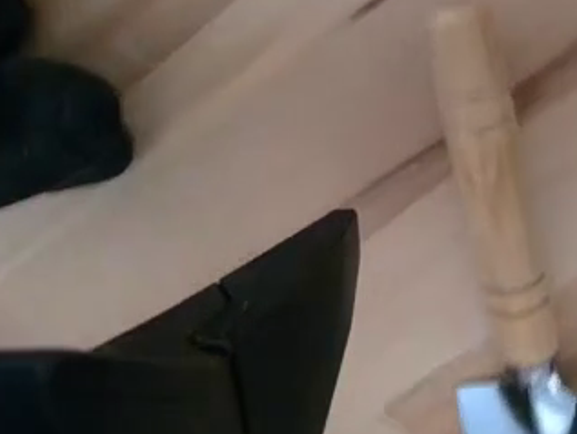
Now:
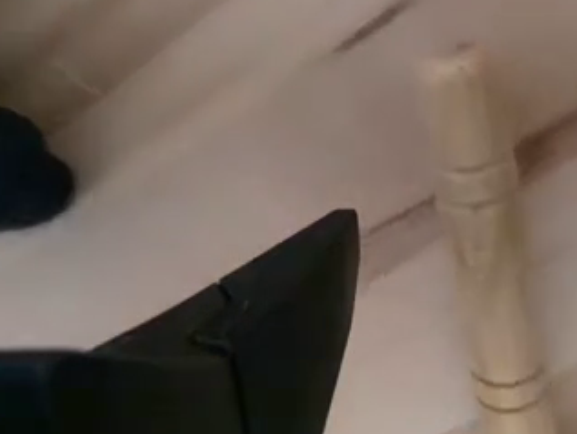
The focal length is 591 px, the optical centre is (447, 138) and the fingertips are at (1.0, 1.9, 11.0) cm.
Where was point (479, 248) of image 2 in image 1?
[486, 167]
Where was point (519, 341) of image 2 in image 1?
[524, 251]
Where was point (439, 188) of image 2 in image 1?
[447, 124]
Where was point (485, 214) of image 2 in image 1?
[488, 137]
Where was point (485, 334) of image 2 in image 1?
[493, 245]
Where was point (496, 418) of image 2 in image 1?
[506, 325]
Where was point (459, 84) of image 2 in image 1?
[461, 26]
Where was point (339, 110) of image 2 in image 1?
[358, 68]
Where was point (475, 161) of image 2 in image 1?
[479, 95]
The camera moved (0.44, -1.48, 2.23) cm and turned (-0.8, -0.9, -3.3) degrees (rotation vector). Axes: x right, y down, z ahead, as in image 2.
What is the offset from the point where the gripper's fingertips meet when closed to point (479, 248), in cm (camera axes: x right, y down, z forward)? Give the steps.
Same point in image 1: (486, 167)
Lens distortion: small
With the camera's turn undone = (486, 167) rotated by (0.8, 0.9, 3.3) degrees = (494, 161)
Parallax in y = 161 - 248 = -87 px
Pixels from centre = 161 - 138 = 23 px
Depth = (focal length × move down - pixels from centre × move ahead) / parallax = (591 × (-1.48) - 23 × 2.23) / (-87) = (-874.68 - 51.29) / (-87) = -925.97 / (-87) = 10.6 cm
Right of the camera = (x - centre x) × depth / focal length = (479 - 447) × 10.6 / 591 = 0.6 cm
Down from the camera = (y - centre y) × depth / focal length = (248 - 138) × 10.6 / 591 = 2.0 cm
Offset = (right, down, depth) - fingertips = (0.6, 2.0, 10.6) - (1.0, 1.9, 11.0) = (-0.4, 0.1, -0.4) cm
Is that point where the fingertips would close? yes
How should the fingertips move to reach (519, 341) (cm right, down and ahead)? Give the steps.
Same point in image 1: (524, 251)
Lens distortion: small
With the camera's turn undone = (524, 251) rotated by (0.8, 0.9, 3.3) degrees = (527, 247)
Parallax in y = 247 - 341 = -94 px
Pixels from centre = 247 - 138 = 109 px
Depth = (focal length × move down - pixels from centre × move ahead) / parallax = (591 × (-1.48) - 109 × 2.23) / (-94) = (-874.68 - 243.07) / (-94) = -1117.75 / (-94) = 11.9 cm
Right of the camera = (x - centre x) × depth / focal length = (519 - 447) × 11.9 / 591 = 1.4 cm
Down from the camera = (y - centre y) × depth / focal length = (341 - 138) × 11.9 / 591 = 4.1 cm
Offset = (right, down, depth) - fingertips = (1.4, 4.1, 11.9) - (1.0, 1.9, 11.0) = (0.4, 2.2, 0.9) cm
Is that point where the fingertips would close? no
